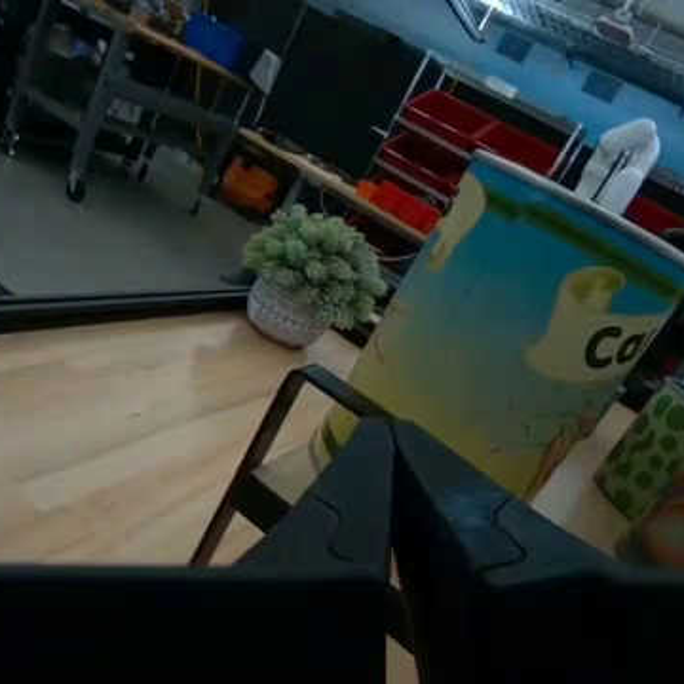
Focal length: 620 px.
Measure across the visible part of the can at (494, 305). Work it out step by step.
Actual size ≈ 6.1 cm
Edge pixels: (419, 255), (617, 386)
Size in the image = √((617 - 419)² + (386 - 255)²) = 237 px
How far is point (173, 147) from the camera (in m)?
3.879
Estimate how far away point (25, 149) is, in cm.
381.6
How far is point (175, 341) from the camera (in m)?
0.554
